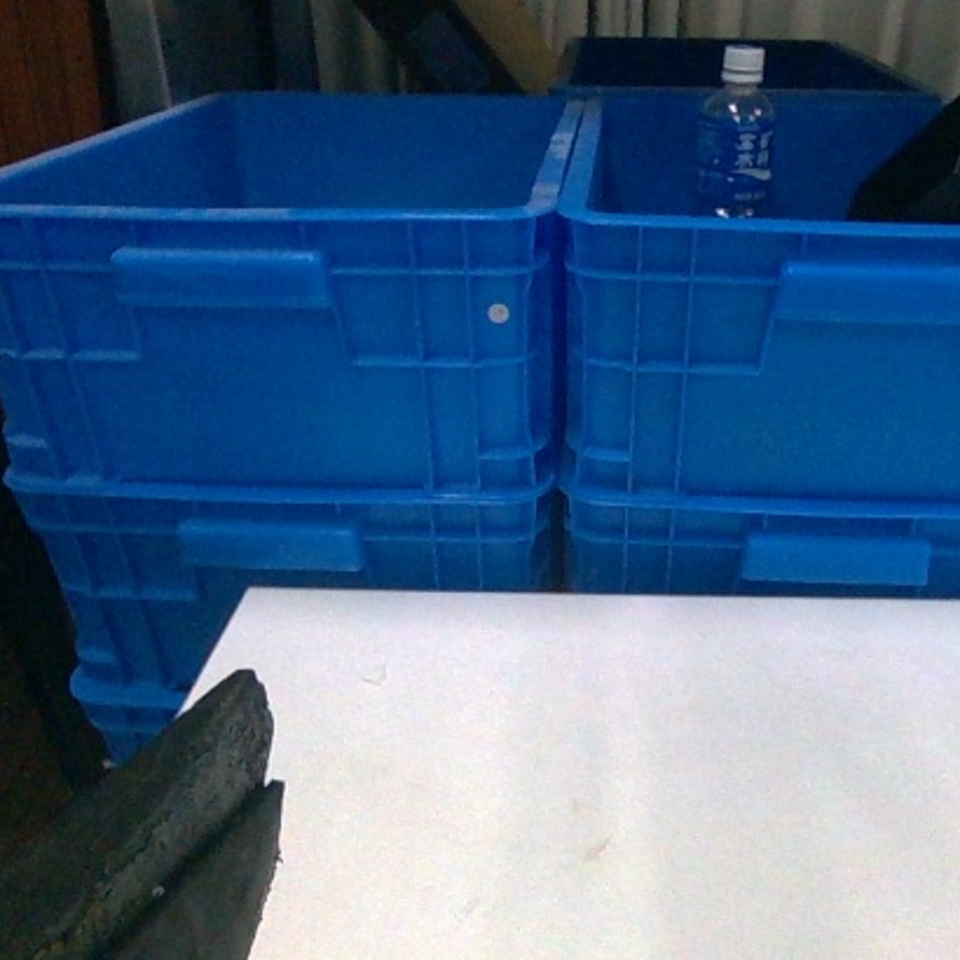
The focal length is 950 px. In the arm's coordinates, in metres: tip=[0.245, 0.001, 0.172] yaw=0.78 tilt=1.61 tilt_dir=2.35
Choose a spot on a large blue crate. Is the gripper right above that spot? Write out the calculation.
Large blue crate: pixel (801, 352)
Going straight down, the gripper lands: below the picture
Error right in the picture ≈ 0.102 m
Error up in the picture ≈ 0.375 m
Picture right, in the arm's axes = (cos(yaw), sin(yaw)) = (cos(0.78), sin(0.78)) = (0.711, 0.703)
Picture up, in the arm's axes = (-sin(yaw), cos(yaw)) = (-0.703, 0.711)
Move = error right × picture right + error up × picture up = 0.102 × (0.711, 0.703) + 0.375 × (-0.703, 0.711) = (-0.191, 0.338) m
Goal = tip + move = (0.245, 0.001) + (-0.191, 0.338) = (0.054, 0.339) m
Distance to move = √((-0.191)² + 0.338²) = 0.388 m
Lined up (within 0.02 m)? 0.388 ≥ 0.02, so no
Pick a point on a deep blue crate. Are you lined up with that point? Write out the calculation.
Deep blue crate: pixel (635, 542)
Going straight down, the gripper lands: below the picture
Error right in the picture ≈ 0.021 m
Error up in the picture ≈ 0.382 m
Picture right, in the arm's axes = (cos(yaw), sin(yaw)) = (cos(0.78), sin(0.78)) = (0.711, 0.703)
Picture up, in the arm's axes = (-sin(yaw), cos(yaw)) = (-0.703, 0.711)
Move = error right × picture right + error up × picture up = 0.021 × (0.711, 0.703) + 0.382 × (-0.703, 0.711) = (-0.254, 0.286) m
Goal = tip + move = (0.245, 0.001) + (-0.254, 0.286) = (-0.009, 0.287) m
Distance to move = √((-0.254)² + 0.286²) = 0.383 m
Lined up (within 0.02 m)? 0.383 ≥ 0.02, so no
